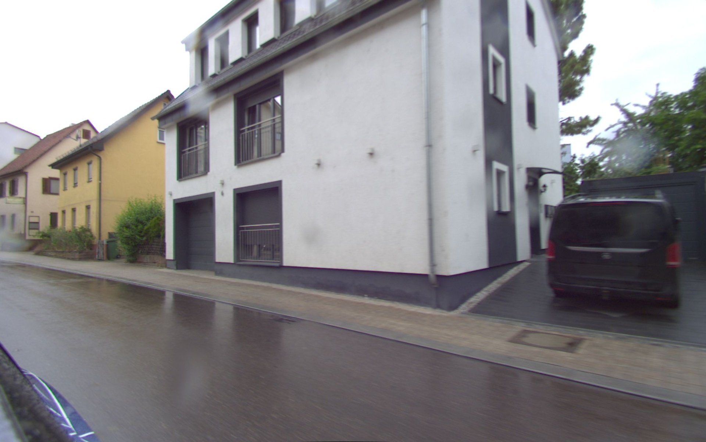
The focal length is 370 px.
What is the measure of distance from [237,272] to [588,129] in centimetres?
2363

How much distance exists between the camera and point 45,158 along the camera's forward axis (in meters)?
28.2

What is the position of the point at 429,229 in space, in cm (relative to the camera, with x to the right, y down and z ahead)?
(153, 17, 683)

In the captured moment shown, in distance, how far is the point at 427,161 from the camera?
22.4 ft

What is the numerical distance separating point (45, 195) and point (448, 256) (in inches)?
1305

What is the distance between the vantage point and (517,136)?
9.81m

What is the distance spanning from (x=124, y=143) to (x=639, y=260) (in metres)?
23.6

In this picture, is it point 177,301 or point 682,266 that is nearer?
point 682,266

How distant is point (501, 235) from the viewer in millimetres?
8513

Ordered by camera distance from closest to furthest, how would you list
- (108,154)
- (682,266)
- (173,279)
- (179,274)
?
(682,266) → (173,279) → (179,274) → (108,154)

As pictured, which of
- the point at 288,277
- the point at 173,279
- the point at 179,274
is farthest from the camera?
the point at 179,274

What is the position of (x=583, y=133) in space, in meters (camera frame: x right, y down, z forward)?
(15.39, -5.43, 23.93)

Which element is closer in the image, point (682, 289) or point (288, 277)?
point (682, 289)

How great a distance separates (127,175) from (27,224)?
1299 centimetres

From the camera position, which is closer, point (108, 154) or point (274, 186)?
point (274, 186)

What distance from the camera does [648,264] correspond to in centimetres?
559

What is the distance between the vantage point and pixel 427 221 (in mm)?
6844

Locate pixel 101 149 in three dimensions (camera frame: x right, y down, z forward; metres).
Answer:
(-13.21, -3.65, 19.71)

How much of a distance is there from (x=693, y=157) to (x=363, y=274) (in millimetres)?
14237

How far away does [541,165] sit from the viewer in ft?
38.3

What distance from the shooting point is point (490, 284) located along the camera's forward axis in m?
7.88

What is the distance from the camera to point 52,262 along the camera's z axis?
61.8 feet

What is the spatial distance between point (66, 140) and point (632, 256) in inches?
1434
